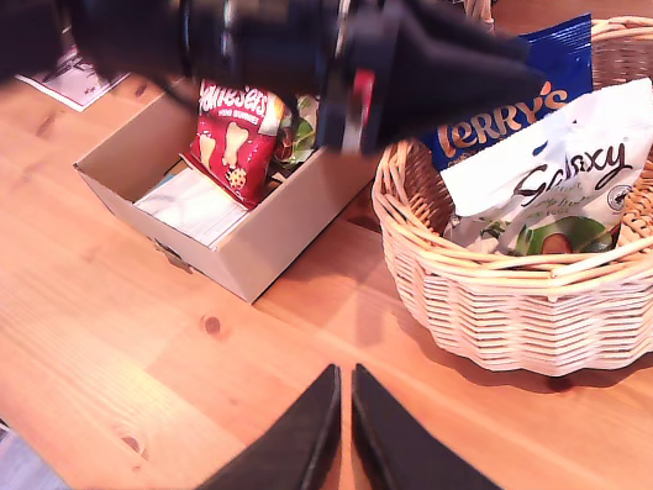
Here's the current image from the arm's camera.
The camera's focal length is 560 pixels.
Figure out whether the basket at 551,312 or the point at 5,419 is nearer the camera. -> the basket at 551,312
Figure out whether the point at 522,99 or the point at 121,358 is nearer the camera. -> the point at 522,99
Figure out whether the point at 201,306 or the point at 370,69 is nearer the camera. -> the point at 370,69
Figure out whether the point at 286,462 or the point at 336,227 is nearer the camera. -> the point at 286,462
